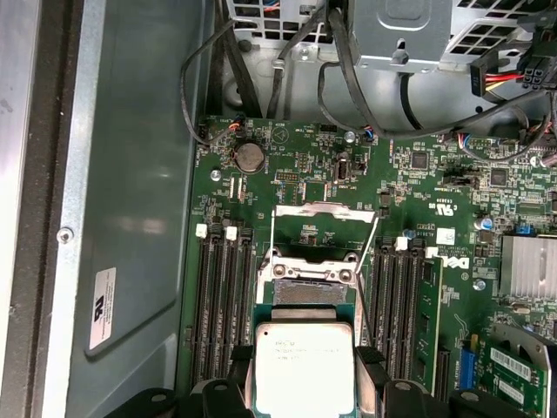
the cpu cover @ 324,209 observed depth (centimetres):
24
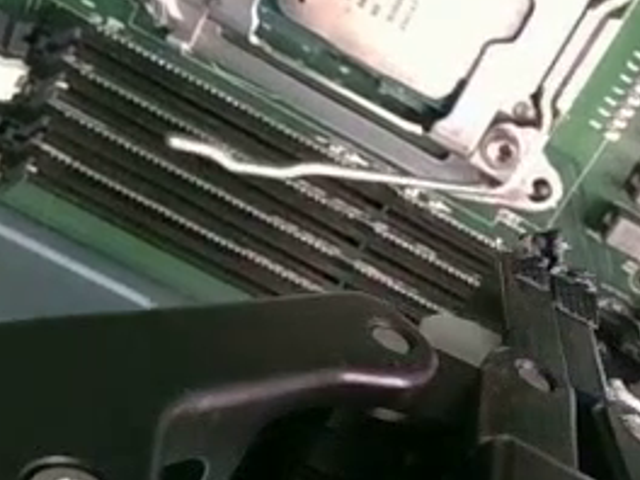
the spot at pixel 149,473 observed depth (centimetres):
8
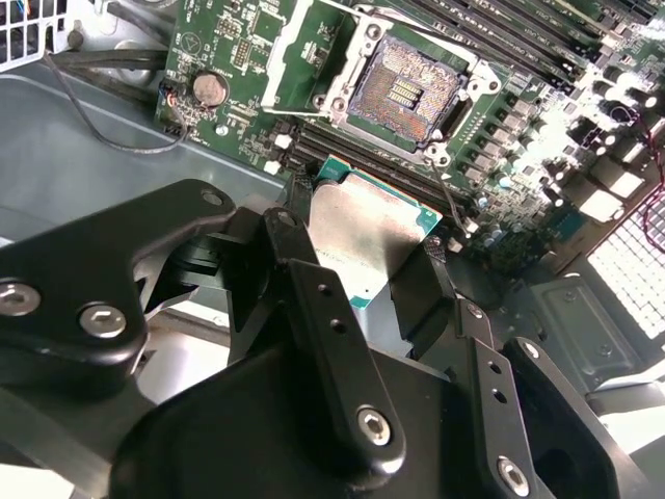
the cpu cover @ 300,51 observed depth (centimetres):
25
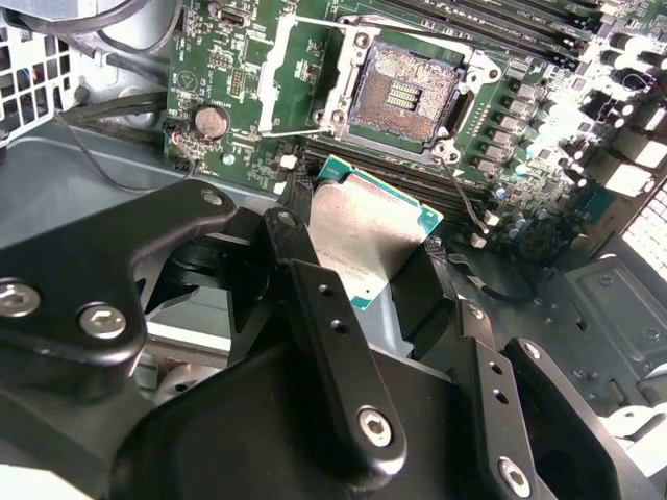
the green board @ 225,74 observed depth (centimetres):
25
